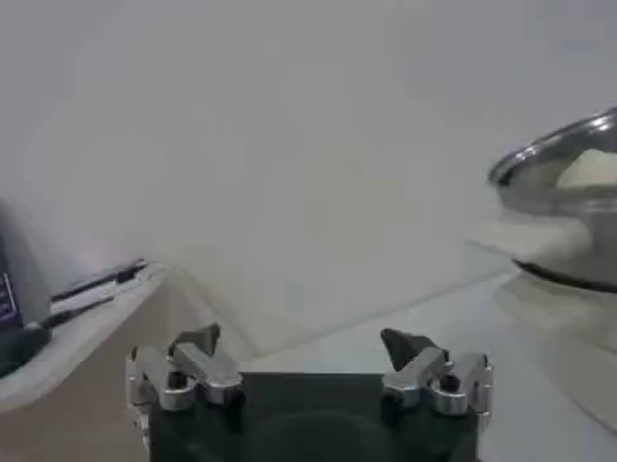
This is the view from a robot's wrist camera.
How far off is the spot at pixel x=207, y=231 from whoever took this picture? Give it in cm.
70.9cm
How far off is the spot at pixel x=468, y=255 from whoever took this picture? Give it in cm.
69.4cm
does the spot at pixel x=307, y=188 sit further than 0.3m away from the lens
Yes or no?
yes
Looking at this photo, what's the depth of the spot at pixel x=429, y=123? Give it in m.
0.651m
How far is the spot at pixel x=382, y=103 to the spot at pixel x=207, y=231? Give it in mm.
355mm
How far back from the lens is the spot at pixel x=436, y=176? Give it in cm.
66.9cm
